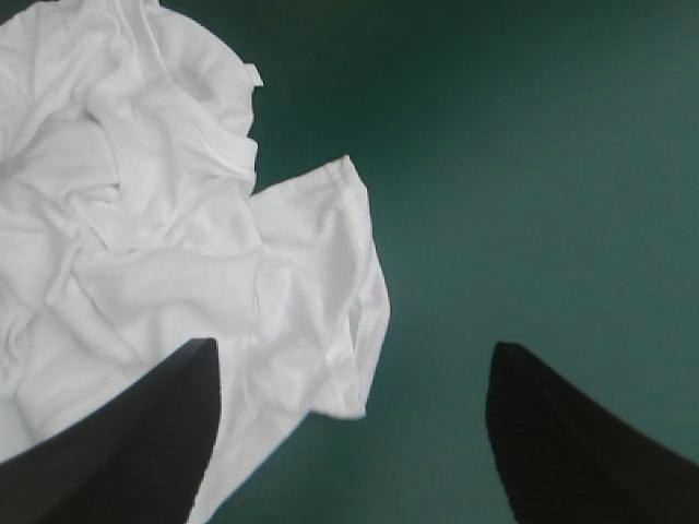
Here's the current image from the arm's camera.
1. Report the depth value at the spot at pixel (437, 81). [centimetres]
About 37.0 centimetres.
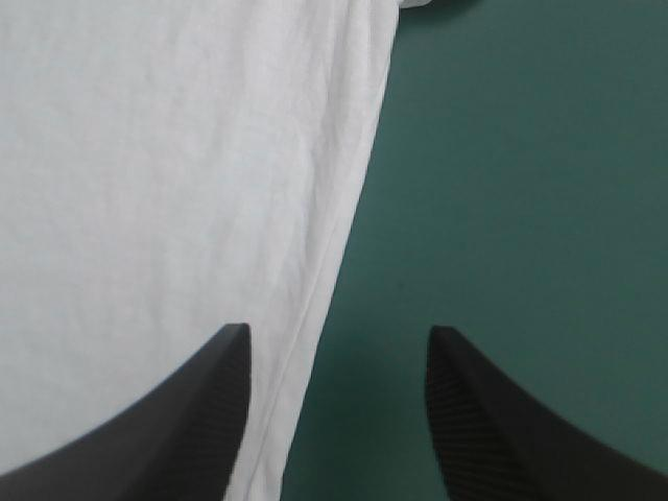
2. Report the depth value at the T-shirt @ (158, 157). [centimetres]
About 28.6 centimetres.
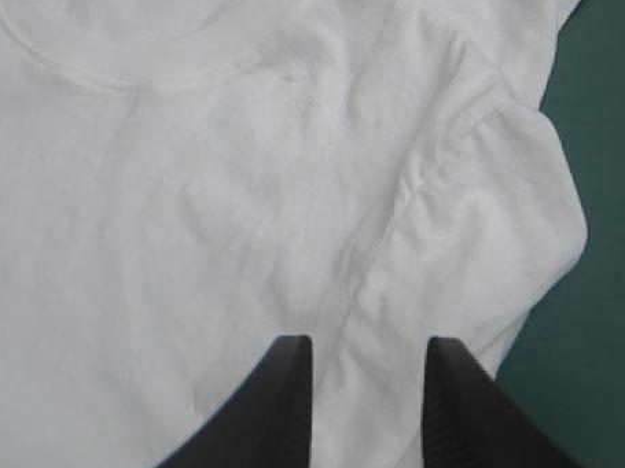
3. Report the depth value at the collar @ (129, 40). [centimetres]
About 31.5 centimetres.
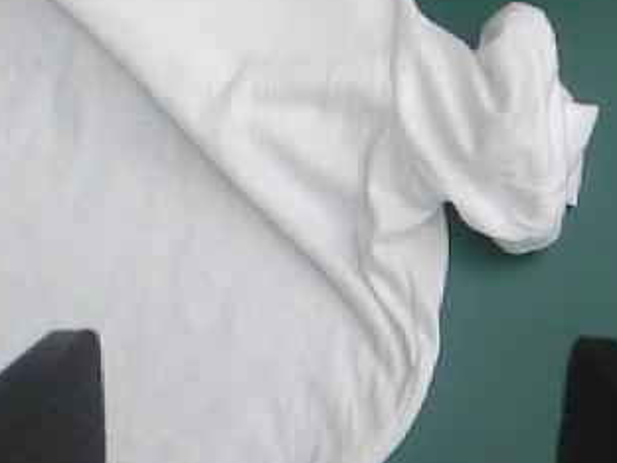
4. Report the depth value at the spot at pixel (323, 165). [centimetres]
About 43.4 centimetres.
